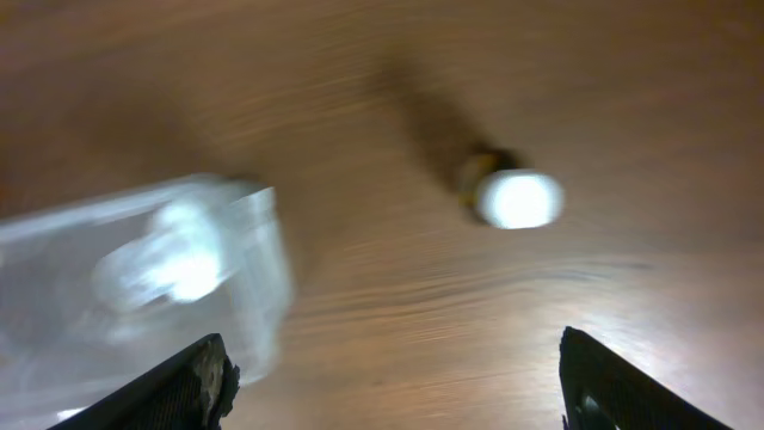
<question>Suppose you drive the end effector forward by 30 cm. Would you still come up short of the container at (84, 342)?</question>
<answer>nope</answer>
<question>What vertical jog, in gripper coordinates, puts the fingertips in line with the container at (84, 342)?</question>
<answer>Down 18.6 cm.</answer>
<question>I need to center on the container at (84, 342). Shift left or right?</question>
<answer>Left.</answer>
